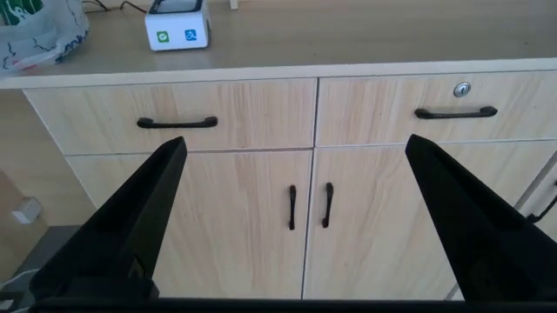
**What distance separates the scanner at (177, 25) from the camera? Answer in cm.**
44.8

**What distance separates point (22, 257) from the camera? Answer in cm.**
120.4

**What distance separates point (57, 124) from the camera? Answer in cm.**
45.1

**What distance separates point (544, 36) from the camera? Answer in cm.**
48.0

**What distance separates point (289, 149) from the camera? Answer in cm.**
49.3

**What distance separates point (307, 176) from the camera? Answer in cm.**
53.0

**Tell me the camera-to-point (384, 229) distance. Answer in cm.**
63.7

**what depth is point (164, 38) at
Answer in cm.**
45.5

